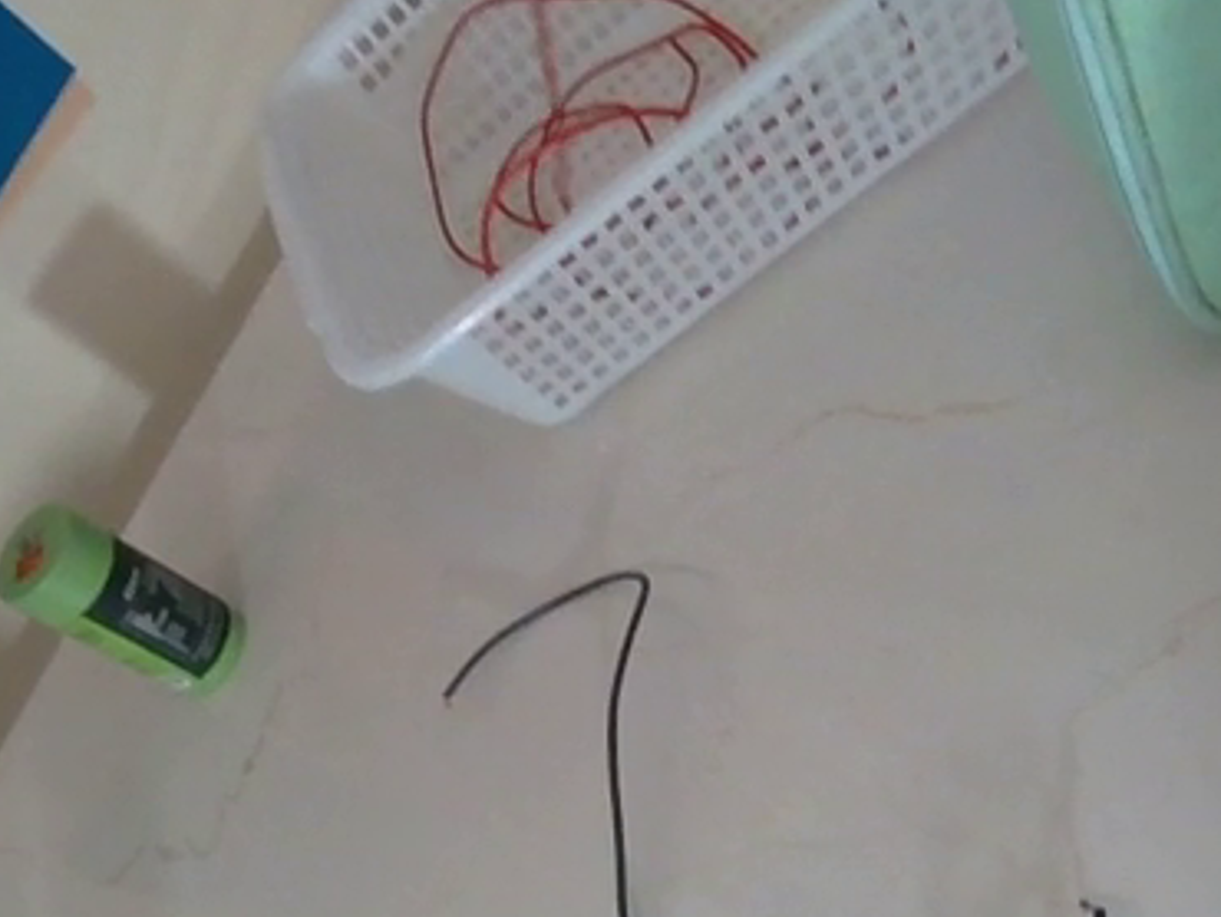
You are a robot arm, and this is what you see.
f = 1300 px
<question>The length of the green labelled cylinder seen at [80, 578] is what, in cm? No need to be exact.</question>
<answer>roughly 12 centimetres</answer>
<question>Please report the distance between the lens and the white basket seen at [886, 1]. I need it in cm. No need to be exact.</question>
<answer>roughly 42 centimetres</answer>
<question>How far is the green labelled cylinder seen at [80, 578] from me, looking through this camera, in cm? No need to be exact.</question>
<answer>roughly 55 centimetres</answer>
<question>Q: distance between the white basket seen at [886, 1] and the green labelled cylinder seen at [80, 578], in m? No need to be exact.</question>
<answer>roughly 0.38 metres</answer>
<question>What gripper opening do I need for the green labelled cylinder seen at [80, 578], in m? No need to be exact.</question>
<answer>roughly 0.04 metres</answer>
